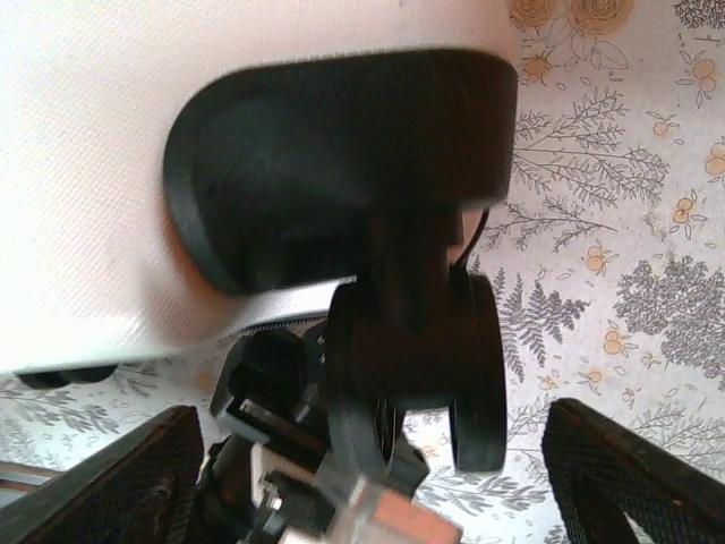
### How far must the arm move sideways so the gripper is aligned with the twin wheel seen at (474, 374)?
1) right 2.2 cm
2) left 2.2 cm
1

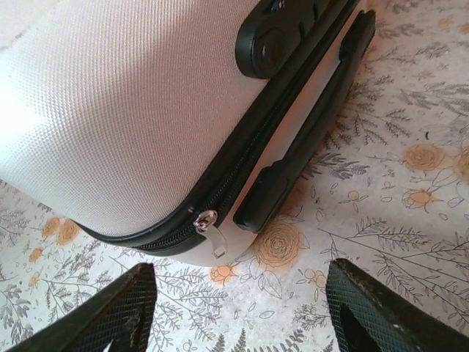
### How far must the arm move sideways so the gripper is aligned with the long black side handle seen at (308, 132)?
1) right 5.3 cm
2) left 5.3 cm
1

